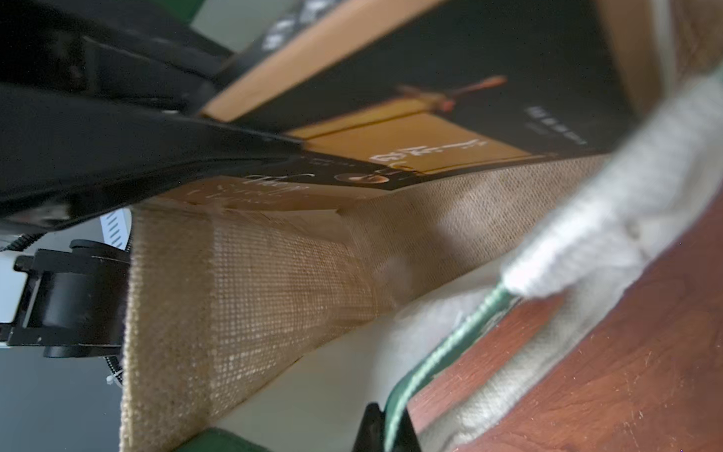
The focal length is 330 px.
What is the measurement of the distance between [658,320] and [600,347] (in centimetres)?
4.5

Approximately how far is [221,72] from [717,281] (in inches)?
13.03

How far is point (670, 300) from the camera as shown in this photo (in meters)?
0.227

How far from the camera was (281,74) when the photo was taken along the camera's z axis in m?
0.074

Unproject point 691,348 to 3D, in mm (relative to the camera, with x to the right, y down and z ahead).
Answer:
(237, 82, 215)

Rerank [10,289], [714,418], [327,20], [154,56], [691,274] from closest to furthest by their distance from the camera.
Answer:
[327,20]
[154,56]
[714,418]
[691,274]
[10,289]

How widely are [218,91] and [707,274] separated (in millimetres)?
327

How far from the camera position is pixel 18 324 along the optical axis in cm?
29.8

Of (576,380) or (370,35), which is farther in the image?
(576,380)

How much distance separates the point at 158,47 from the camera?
0.081 m

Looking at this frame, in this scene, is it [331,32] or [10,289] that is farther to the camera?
[10,289]

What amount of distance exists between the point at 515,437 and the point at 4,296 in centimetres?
41.8

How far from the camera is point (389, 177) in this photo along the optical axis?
0.174 metres

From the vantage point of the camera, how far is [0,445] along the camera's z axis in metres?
0.466

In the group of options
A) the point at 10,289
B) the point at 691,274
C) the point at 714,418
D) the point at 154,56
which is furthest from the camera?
the point at 10,289

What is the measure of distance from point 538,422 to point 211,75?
11.41 inches

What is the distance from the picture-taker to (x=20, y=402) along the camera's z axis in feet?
1.555

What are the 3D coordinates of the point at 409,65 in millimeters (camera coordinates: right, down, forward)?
(10, -30, 67)

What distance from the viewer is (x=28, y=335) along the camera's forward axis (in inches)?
11.93

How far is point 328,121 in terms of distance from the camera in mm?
93

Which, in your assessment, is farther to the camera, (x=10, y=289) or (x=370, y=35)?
(x=10, y=289)

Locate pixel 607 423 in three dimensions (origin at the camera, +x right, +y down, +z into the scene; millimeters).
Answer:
(180, 134, 224)
